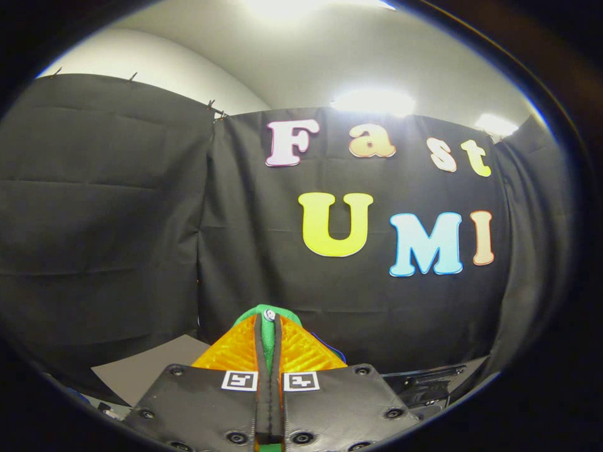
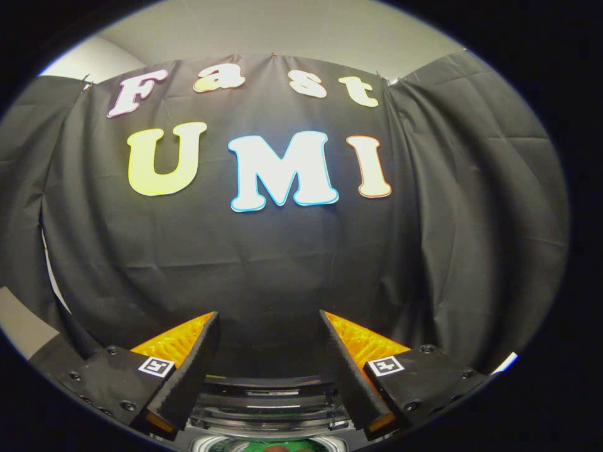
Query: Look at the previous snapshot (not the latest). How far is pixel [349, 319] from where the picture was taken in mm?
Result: About 787 mm.
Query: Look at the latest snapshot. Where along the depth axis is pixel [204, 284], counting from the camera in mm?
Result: About 598 mm.
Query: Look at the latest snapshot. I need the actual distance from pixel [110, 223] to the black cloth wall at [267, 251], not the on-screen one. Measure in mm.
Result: About 594 mm.
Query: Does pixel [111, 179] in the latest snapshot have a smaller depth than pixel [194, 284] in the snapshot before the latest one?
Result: Yep.
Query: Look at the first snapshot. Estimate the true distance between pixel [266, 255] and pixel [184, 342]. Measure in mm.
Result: About 559 mm.
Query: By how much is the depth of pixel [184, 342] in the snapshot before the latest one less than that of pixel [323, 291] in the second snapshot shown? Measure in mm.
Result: 346 mm.
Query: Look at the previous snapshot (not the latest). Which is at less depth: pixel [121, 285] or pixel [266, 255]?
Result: Pixel [121, 285].
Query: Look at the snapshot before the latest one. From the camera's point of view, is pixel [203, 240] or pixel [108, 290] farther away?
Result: Pixel [203, 240].
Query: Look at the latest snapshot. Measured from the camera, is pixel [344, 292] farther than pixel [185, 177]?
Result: Yep.
